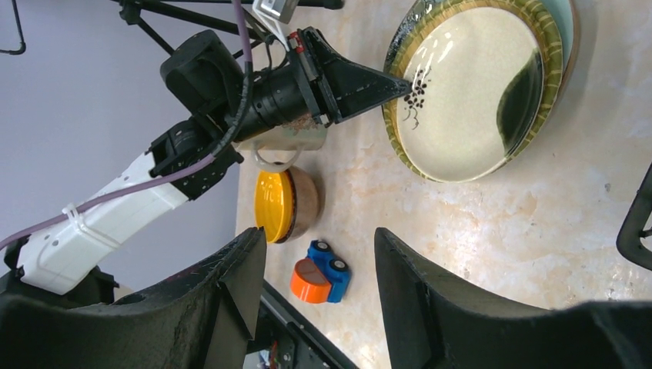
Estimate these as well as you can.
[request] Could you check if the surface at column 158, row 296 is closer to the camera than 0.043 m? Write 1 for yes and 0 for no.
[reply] 0
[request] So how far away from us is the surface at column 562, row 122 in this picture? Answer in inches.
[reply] About 10.5 in from the camera.
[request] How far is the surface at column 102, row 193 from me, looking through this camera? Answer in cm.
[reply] I'd say 36.1 cm.
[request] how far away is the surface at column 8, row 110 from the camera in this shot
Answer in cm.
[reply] The camera is 61.7 cm from the surface at column 8, row 110.
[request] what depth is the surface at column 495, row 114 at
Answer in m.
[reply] Maybe 0.287 m.
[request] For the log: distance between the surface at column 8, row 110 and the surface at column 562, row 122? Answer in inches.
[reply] ~34.0 in
